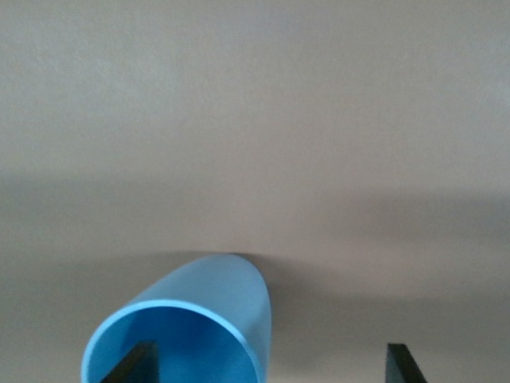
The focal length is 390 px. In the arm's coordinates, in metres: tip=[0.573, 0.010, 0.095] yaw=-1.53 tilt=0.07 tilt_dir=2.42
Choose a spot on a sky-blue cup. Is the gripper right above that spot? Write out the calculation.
Sky-blue cup: at (205, 314)
Where the gripper would land: (290, 276)
Offset right in the image ≈ -0.027 m
Offset up in the image ≈ 0.019 m, ignoring height (the point only appears below the landing spot because of the viewpoint)
Image right, in the arm's axes = (cos(yaw), sin(yaw)) = (cos(-1.53), sin(-1.53)) = (0.041, -0.999)
Image up, in the arm's axes = (-sin(yaw), cos(yaw)) = (0.999, 0.041)
Move = offset right · image right + offset up · image up = -0.027 · (0.041, -0.999) + 0.019 · (0.999, 0.041) = (0.018, 0.028) m
Target = tip + move = (0.573, 0.010) + (0.018, 0.028) = (0.591, 0.038) m
Length of the move = √(0.018² + 0.028²) = 0.033 m
Lined up (within 0.02 m)? 0.033 ≥ 0.02, so no
